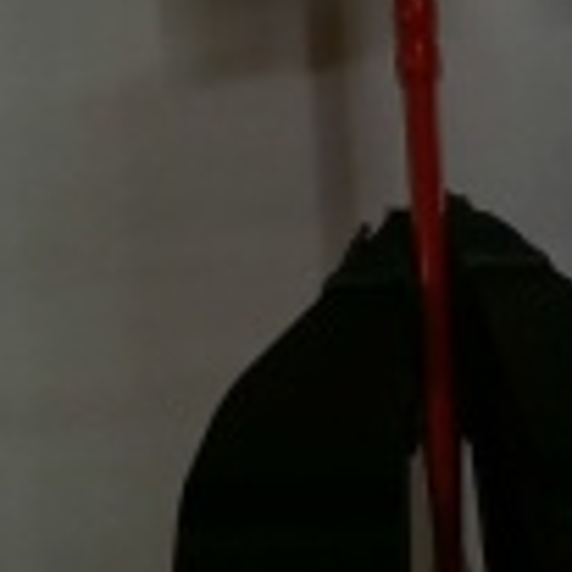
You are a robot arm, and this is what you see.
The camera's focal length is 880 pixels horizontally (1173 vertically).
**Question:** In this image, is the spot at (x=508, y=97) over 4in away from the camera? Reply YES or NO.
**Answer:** YES

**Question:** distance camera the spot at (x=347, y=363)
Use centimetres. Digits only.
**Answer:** 9.2

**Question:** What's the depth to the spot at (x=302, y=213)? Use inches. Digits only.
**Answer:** 8.3

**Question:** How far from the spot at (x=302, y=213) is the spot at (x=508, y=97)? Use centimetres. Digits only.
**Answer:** 5.3

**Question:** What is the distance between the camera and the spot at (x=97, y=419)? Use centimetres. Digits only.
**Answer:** 22.7

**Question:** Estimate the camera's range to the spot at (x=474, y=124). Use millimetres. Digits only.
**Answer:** 200

